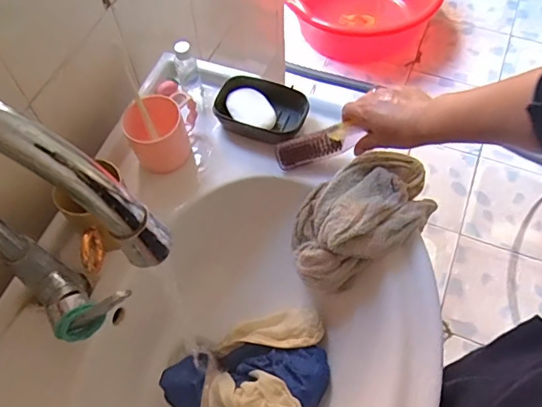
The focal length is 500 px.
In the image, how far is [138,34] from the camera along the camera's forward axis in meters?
1.67

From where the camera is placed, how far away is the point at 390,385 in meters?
0.58

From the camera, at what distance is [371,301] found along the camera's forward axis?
63.3cm

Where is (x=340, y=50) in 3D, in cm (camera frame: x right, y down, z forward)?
(26.2, -57.5, 188.6)

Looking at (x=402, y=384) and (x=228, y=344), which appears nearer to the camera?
(x=402, y=384)

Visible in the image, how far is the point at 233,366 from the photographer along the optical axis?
0.69 m

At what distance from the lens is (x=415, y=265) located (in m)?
0.63

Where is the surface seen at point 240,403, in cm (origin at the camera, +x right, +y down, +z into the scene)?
(-3.6, 23.1, 57.5)

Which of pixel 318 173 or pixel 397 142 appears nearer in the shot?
pixel 397 142

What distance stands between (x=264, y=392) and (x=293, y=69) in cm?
142.6

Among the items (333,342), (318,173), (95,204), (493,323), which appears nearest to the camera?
(95,204)

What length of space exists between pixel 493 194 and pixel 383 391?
3.767ft

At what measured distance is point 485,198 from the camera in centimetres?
156.4

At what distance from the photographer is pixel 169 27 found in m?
1.66

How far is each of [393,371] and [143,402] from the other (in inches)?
12.68

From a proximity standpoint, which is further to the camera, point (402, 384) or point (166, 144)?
point (166, 144)

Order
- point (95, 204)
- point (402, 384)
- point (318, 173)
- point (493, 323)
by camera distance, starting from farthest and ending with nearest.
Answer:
point (493, 323) → point (318, 173) → point (402, 384) → point (95, 204)

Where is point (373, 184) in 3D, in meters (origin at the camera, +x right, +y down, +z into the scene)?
(0.130, -0.025, 0.637)

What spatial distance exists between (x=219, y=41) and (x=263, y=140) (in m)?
1.15

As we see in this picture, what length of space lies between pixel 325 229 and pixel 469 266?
100.5 centimetres

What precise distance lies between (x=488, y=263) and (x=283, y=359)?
3.424ft

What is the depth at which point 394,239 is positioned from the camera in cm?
61.1

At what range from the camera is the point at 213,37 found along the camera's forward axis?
1713 millimetres
